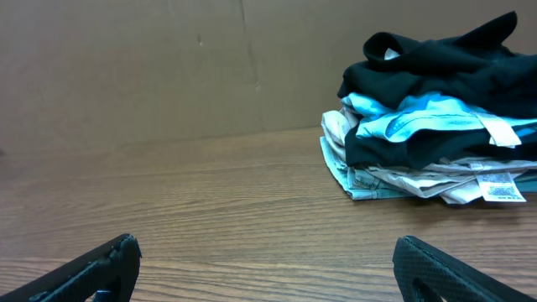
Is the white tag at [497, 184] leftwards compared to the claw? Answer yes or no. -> no
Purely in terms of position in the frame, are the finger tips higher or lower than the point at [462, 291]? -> higher
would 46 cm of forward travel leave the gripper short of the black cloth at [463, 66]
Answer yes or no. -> no
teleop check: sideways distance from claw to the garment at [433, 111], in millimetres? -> 186 mm to the right
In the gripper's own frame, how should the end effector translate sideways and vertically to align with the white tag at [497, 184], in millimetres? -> 256 mm to the right; 88 mm down
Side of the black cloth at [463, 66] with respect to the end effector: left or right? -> right
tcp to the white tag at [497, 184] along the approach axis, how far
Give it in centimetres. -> 18.7 cm
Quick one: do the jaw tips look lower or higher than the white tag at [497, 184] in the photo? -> lower
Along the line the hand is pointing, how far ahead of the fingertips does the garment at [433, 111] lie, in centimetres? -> 22.2 cm
